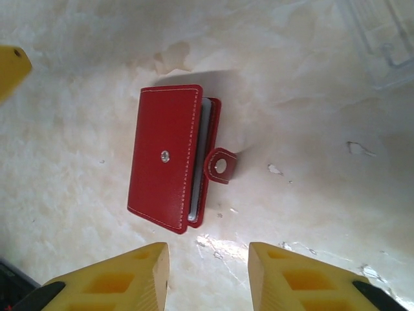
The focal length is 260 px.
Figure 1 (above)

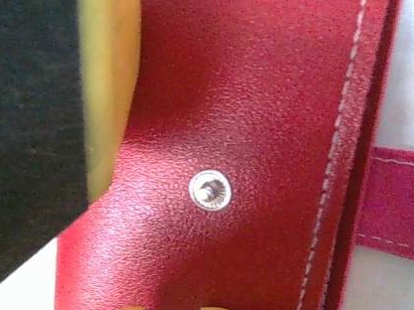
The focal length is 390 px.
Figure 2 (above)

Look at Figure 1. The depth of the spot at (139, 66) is 239 mm.
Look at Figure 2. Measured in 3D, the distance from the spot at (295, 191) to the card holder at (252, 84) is 22 mm.
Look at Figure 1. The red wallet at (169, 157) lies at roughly 184 mm from the camera.
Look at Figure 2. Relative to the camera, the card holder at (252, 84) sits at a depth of 75 mm.
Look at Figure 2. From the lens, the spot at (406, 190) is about 75 mm away.
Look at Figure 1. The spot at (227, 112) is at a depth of 194 mm.
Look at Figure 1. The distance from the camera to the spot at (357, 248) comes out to 151 mm.
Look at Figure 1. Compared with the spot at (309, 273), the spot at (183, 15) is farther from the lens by 143 mm.
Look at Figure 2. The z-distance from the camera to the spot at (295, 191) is 76 mm.
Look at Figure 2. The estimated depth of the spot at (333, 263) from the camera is 78 mm.
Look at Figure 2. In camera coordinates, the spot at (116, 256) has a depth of 92 mm.
